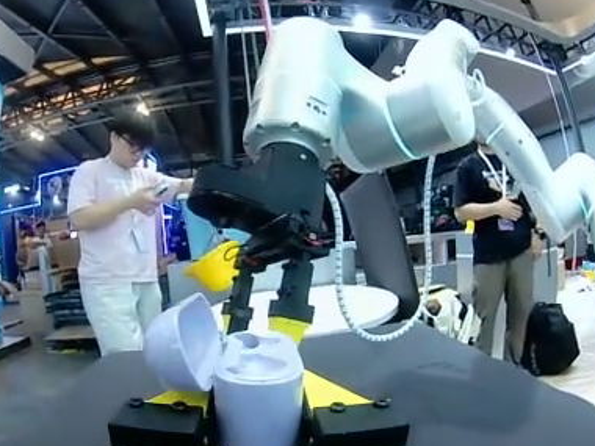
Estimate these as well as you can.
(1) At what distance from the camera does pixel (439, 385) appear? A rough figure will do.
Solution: about 14in
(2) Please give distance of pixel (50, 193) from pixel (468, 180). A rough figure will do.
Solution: about 248in
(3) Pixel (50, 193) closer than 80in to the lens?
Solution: no
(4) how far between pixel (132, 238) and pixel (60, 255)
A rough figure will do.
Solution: about 97in
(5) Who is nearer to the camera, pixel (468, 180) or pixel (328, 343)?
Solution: pixel (328, 343)
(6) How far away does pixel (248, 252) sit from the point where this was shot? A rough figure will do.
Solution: about 13in
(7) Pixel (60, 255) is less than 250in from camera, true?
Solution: yes
